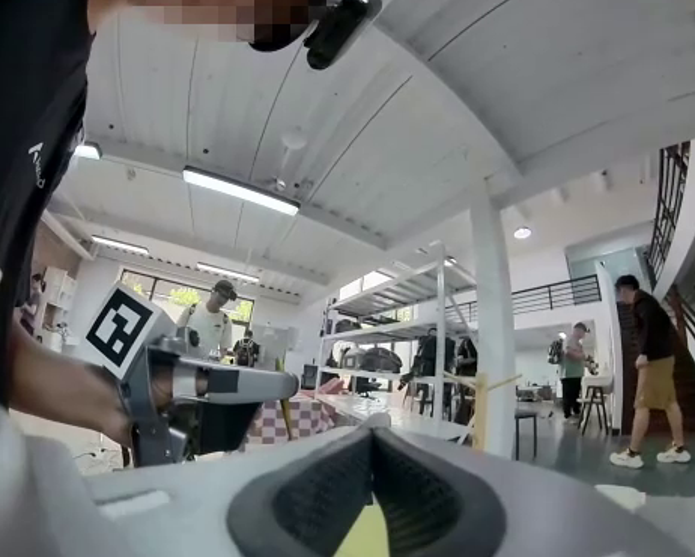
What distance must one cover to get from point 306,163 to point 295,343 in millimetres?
4697

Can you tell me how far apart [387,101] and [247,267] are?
446.7 centimetres

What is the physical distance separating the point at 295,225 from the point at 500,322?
307.2 cm

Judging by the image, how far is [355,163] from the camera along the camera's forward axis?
92.54 inches

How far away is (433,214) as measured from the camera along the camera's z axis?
108.41 inches

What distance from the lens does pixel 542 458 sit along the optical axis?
4.446 ft

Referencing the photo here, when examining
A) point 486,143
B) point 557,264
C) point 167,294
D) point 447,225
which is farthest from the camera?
point 557,264

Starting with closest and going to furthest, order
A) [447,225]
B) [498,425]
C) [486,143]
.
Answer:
[498,425]
[486,143]
[447,225]

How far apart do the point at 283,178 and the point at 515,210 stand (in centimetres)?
623.4

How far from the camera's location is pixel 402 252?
11.162 ft

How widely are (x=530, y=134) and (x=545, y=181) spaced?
1.511 feet

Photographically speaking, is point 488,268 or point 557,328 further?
point 557,328

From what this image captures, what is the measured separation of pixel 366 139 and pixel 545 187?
1792 millimetres

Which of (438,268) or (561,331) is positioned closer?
(438,268)

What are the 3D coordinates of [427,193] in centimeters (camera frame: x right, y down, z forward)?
(93.6, -103.8, 257.9)

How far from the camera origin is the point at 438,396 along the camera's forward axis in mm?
1341

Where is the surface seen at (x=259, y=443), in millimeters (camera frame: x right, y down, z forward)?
(-740, 1275, 1485)

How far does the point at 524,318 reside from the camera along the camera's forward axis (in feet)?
22.134

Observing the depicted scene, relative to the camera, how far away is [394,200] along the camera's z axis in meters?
2.798

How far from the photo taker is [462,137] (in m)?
1.824

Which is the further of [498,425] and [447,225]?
[447,225]

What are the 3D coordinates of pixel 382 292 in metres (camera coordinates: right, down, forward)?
(0.405, 0.161, 2.591)

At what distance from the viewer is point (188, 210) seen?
10.846ft
